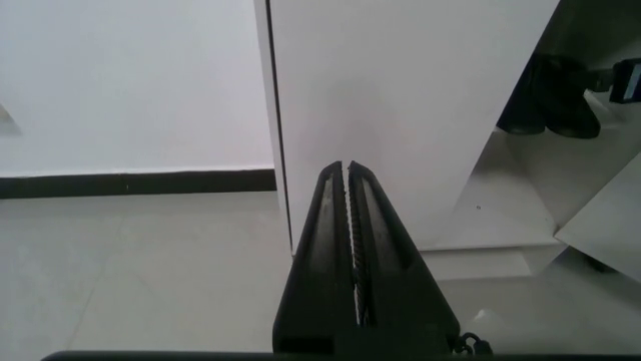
**Under 100 mm from the camera, the spot at pixel (453, 34)? (yes/no)**
No

**what depth is the spot at pixel (264, 303) at
[mm]**
529 mm

**depth from camera for the black slippers @ (551, 95)
[mm]**
376 mm

**Need the farther of the spot at pixel (164, 237) and the spot at pixel (318, 92) from the camera.**
The spot at pixel (164, 237)

